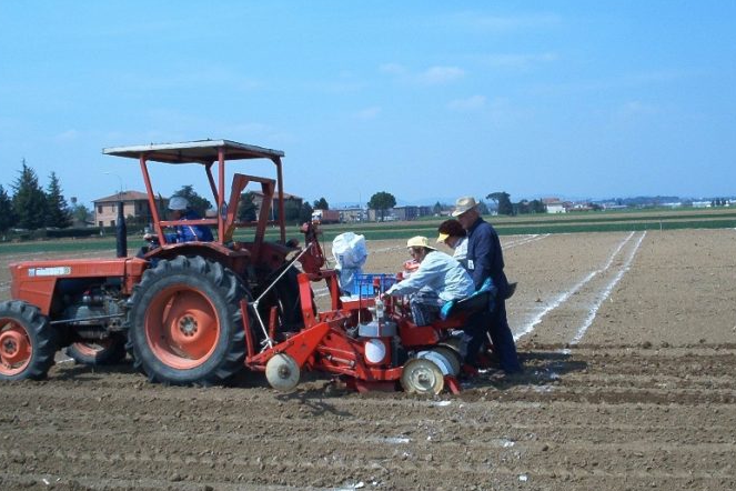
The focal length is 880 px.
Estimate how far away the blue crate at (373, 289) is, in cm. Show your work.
Opposite edges: (353, 282), (397, 282)
True span ≈ 36.5 cm
Span in the image = 397 - 353 = 44 px
Distance = focal length * true span / span in the image = 880 * 36.5 / 44 = 730.0 cm
